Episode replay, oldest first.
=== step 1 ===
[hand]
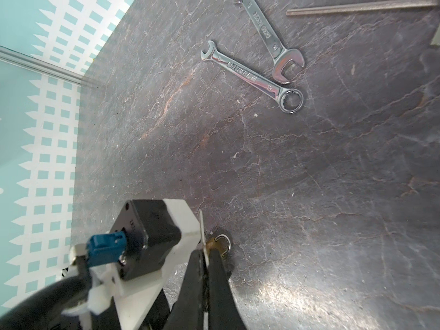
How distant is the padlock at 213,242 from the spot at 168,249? Approx. 0.123 m.
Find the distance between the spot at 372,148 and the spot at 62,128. Approx. 0.956 m.
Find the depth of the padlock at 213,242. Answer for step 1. Approx. 0.218 m.
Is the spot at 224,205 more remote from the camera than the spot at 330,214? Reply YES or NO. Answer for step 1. YES.
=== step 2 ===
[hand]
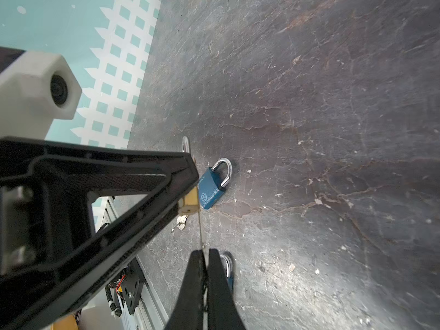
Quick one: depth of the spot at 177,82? Approx. 0.370 m.
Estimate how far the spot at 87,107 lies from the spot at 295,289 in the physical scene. Approx. 0.677 m.
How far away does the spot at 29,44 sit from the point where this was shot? Approx. 0.441 m.
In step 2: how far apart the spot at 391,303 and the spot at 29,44 Approx. 0.783 m.
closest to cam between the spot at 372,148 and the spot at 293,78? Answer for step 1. The spot at 372,148.
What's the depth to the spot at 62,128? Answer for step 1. Approx. 0.707 m.
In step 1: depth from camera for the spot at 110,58 Approx. 0.502 m.
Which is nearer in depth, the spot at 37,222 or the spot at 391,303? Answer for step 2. The spot at 37,222.
